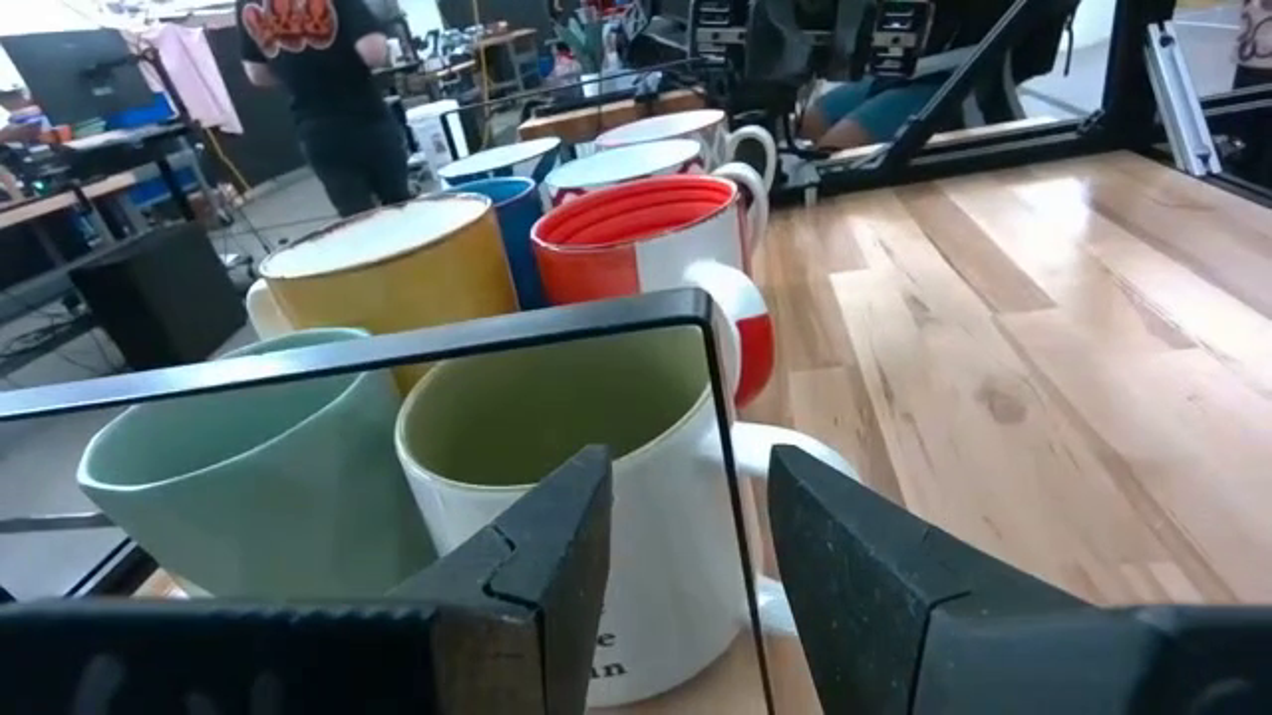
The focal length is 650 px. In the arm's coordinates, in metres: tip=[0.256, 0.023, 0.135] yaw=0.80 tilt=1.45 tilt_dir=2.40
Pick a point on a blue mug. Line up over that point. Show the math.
Blue mug: at (523, 205)
Spot straight below the gripper: below the picture
Offset right in the picture ≈ -0.071 m
Offset up in the picture ≈ 0.239 m
Picture right, in the arm's axes = (cos(yaw), sin(yaw)) = (cos(0.80), sin(0.80)) = (0.697, 0.717)
Picture up, in the arm's axes = (-sin(yaw), cos(yaw)) = (-0.717, 0.697)
Move = offset right × picture right + offset up × picture up = -0.071 × (0.697, 0.717) + 0.239 × (-0.717, 0.697) = (-0.221, 0.116) m
Goal = tip + move = (0.256, 0.023) + (-0.221, 0.116) = (0.035, 0.139) m
Distance to move = √((-0.221)² + 0.116²) = 0.250 m
Lined up before moving (within 0.02 m)? 0.250 ≥ 0.02, so no
